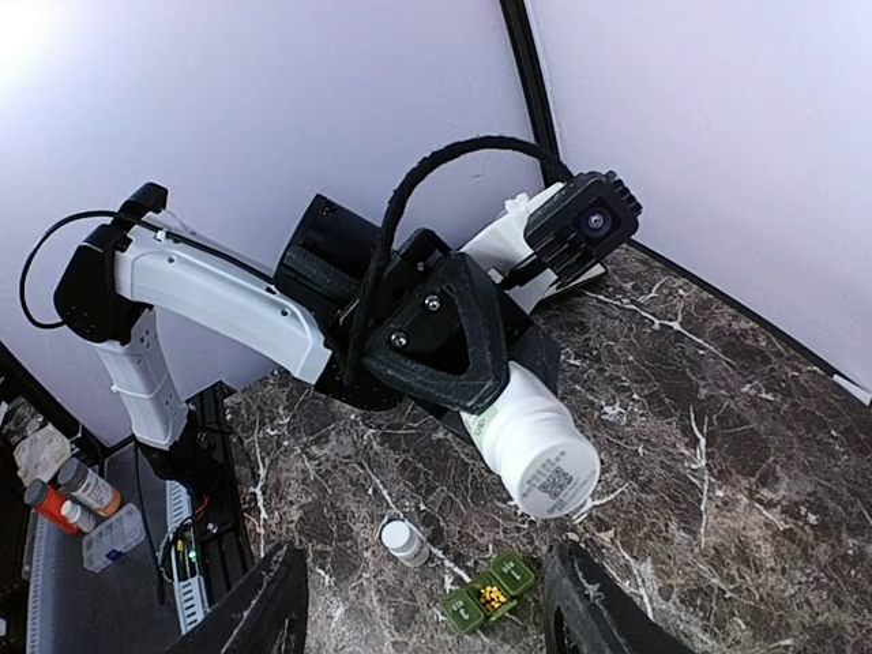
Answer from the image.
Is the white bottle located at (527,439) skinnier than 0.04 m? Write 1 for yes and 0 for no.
1
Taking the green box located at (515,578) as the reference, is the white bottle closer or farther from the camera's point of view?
closer
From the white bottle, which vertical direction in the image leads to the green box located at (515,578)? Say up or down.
down
